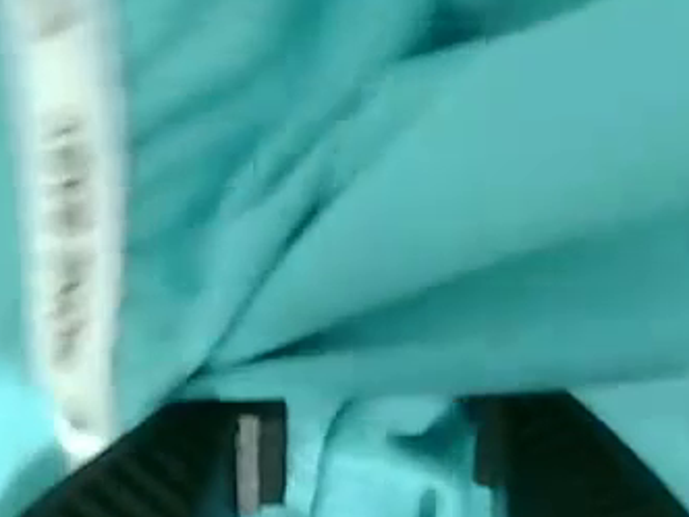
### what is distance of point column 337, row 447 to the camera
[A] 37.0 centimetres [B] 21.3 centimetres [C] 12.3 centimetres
C

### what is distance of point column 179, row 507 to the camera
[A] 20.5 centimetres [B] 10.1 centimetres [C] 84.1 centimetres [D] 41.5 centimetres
B

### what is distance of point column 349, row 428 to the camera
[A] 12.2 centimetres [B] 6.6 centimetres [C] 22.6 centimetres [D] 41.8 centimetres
A

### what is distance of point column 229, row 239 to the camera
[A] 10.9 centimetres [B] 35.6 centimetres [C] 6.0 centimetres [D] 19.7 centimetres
A

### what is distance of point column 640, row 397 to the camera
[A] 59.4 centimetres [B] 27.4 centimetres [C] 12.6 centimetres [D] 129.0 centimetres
C

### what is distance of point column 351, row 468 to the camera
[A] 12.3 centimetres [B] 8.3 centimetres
A

